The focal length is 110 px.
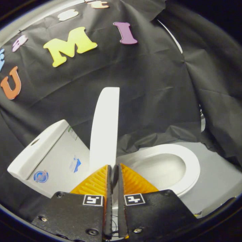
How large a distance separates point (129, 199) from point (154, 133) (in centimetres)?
110.6

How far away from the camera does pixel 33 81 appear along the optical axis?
2.065 ft

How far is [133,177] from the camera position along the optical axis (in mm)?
106

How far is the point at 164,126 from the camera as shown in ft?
3.491

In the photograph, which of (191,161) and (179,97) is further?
(179,97)

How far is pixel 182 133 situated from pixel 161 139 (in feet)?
0.827

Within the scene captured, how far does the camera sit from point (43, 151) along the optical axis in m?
0.258

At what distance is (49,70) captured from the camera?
2.087 feet

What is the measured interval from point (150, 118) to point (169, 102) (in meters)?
0.257

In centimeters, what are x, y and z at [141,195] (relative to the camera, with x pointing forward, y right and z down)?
(6.5, 1.8, 6.8)

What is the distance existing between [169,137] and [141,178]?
1115 millimetres

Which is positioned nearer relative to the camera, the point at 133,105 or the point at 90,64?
the point at 90,64

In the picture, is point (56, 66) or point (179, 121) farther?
point (179, 121)

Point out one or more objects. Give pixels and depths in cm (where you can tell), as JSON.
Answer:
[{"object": "uncovered bowl", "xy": [161, 168], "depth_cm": 46.3}, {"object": "tank", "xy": [43, 151], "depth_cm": 25.7}, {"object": "white toilet lid", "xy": [104, 127]}, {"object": "white seat ring", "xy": [192, 164]}, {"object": "black cloth wall", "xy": [151, 87], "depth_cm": 90.2}]

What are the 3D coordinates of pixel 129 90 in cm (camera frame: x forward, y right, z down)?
(89.9, 7.9, -30.7)

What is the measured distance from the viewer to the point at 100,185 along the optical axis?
0.089 metres

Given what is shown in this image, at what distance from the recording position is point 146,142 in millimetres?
1125

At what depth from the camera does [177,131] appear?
1.054 metres
